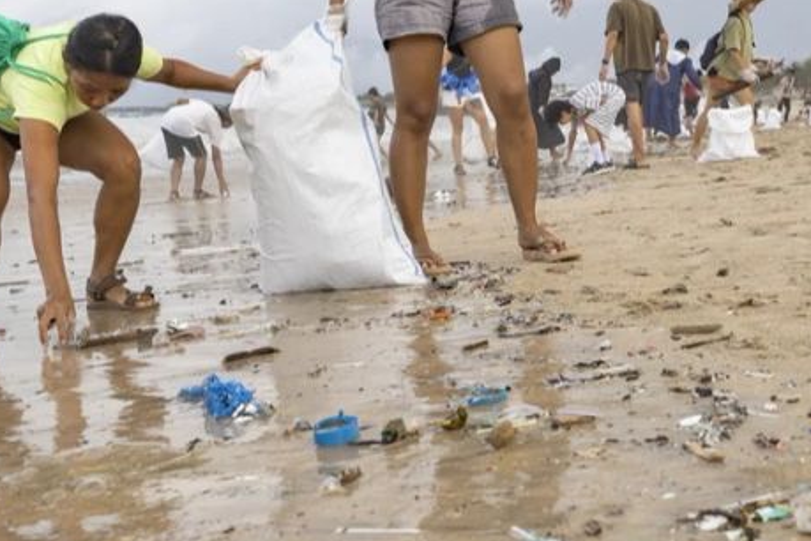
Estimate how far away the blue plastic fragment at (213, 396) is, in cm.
272.5
